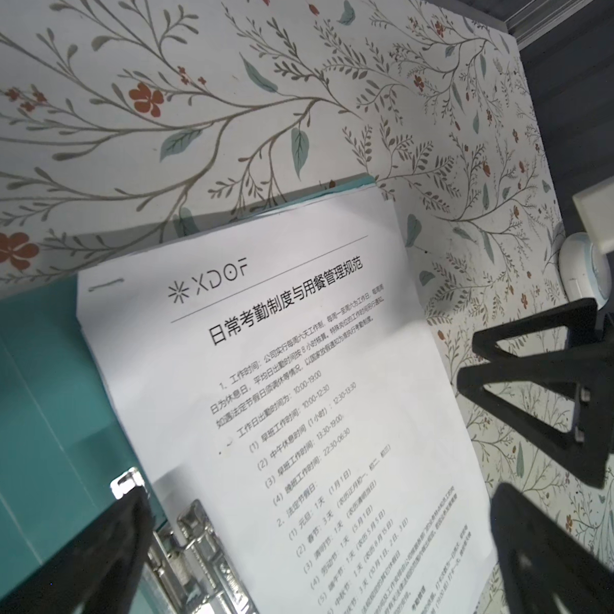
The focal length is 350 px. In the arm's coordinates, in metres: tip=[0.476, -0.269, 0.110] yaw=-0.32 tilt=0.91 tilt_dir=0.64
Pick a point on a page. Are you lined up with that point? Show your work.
Page: pixel (256, 331)
Going straight down, the gripper lands at: (207, 462)
Gap right in the image ≈ 0.021 m
Gap up in the image ≈ 0.060 m
Image right, in the arm's axes = (cos(yaw), sin(yaw)) = (cos(-0.32), sin(-0.32)) = (0.949, -0.315)
Image up, in the arm's axes = (-sin(yaw), cos(yaw)) = (0.315, 0.949)
Move = gap right × image right + gap up × image up = 0.021 × (0.949, -0.315) + 0.060 × (0.315, 0.949) = (0.039, 0.050) m
New position = tip + move = (0.476, -0.269) + (0.039, 0.050) = (0.515, -0.219) m
Distance to move = √(0.039² + 0.050²) = 0.063 m
Lined up (within 0.02 m)? 0.063 ≥ 0.02, so no
